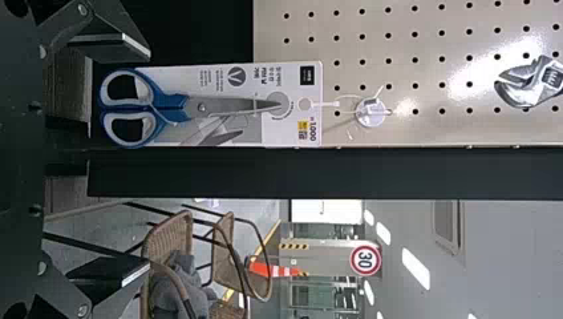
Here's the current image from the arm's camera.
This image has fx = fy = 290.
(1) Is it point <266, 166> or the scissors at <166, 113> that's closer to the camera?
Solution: The closer one is the scissors at <166, 113>.
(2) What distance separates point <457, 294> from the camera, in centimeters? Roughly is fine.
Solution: About 268 cm.
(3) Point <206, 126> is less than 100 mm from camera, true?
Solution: no
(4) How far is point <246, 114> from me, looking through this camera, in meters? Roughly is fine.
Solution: About 0.25 m.
